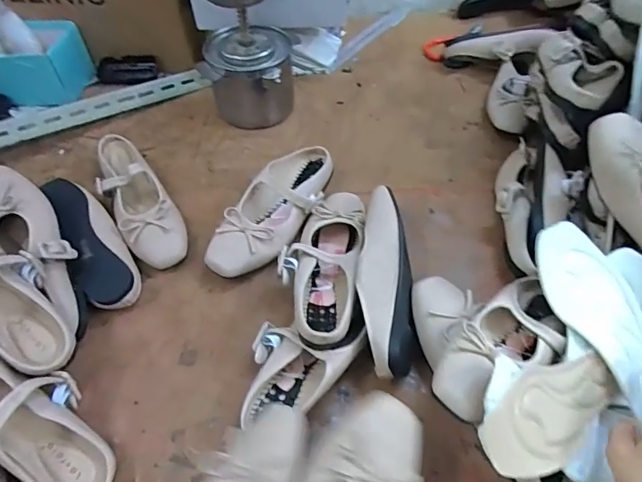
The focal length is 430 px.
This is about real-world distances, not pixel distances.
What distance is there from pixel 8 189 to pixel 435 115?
0.647 meters

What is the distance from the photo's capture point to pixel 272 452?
1.194 feet

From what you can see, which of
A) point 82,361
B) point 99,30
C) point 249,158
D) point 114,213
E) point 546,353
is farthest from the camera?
point 99,30

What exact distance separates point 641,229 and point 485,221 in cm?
19.5

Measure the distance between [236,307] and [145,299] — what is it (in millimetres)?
114

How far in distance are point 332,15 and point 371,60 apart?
0.377 ft

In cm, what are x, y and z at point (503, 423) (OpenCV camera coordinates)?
(14.4, 14.4, 34.2)

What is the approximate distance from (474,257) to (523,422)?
25.9 centimetres

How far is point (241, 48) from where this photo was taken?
66.7cm

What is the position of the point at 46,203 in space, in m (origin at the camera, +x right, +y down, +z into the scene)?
(-0.331, -0.045, 0.523)

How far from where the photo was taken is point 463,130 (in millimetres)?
743

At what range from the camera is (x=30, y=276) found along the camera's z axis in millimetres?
455

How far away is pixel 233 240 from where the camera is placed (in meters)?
0.542

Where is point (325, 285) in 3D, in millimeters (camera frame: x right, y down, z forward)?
(6, 54, 521)

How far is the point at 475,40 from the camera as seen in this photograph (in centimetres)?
78.8

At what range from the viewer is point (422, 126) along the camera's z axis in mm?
746

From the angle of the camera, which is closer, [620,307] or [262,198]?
[620,307]

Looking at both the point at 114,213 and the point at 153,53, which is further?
the point at 153,53

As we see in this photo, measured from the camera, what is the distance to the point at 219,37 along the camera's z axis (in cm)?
68.0

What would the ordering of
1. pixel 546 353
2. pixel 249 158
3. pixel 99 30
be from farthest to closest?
pixel 99 30 → pixel 249 158 → pixel 546 353

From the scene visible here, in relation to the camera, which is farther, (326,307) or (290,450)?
(326,307)

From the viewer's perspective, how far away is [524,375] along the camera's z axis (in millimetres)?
371

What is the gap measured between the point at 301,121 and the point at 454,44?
342mm
